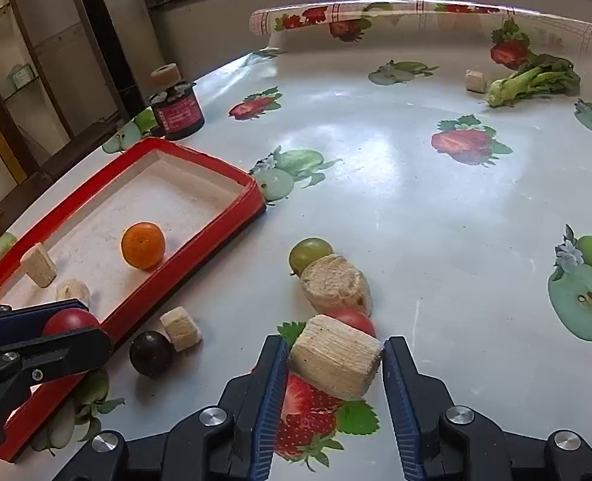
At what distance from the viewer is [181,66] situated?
6.487 feet

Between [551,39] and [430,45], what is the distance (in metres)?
0.185

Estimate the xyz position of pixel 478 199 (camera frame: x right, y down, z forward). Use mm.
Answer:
(134, -31, 248)

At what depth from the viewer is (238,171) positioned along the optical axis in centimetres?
28.6

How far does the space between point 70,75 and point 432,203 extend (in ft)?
7.503

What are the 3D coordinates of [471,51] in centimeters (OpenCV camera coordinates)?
(24.5, -27.7, 43.7)

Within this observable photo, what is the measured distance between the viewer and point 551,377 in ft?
0.487

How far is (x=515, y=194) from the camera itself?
243 millimetres

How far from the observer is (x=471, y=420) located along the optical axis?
71 mm

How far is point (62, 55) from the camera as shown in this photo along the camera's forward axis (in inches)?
65.05

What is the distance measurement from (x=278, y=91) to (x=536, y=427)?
465mm

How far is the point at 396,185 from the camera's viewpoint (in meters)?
0.278

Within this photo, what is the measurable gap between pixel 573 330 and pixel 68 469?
23.2cm

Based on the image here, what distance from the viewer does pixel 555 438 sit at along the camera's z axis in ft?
0.192

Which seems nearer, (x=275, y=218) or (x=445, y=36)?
(x=275, y=218)

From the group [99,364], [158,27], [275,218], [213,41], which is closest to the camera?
[99,364]

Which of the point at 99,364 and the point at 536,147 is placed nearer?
the point at 99,364

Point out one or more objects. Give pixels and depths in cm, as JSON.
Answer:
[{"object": "beige cylinder", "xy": [336, 364], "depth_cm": 11.0}, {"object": "dark plum", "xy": [152, 352], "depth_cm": 19.7}, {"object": "fruit-print tablecloth", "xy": [442, 211], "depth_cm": 24.8}, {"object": "leafy green vegetable", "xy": [531, 82], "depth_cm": 33.0}]
